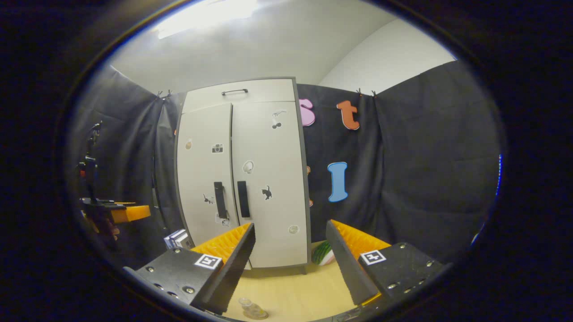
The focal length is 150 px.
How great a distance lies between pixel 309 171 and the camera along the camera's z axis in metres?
0.94

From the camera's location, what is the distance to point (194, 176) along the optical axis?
48.0cm

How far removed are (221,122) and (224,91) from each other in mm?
170

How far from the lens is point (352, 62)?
137.6 cm

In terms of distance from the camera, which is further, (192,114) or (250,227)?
(192,114)

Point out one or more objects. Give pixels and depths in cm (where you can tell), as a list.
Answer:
- watermelon-slice toy (323, 254): 64.5 cm
- small clear bottle (251, 308)
- cabinet (269, 179): 52.1 cm

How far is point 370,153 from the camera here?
1008 millimetres

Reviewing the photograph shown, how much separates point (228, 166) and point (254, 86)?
410 millimetres

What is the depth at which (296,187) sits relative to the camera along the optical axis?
0.53 meters

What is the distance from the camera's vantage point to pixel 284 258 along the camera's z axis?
50.3cm

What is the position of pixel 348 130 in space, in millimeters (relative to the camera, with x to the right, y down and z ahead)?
(477, -292, 1002)

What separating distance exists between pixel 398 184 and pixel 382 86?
3.595 ft

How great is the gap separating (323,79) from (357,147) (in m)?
2.04

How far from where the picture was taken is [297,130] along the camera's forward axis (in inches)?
21.58

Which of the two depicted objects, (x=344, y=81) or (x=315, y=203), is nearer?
(x=315, y=203)

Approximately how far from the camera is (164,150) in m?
0.73

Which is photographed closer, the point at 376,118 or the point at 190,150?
the point at 190,150

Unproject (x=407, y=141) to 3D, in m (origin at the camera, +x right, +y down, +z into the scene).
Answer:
(0.922, -0.201, 0.794)
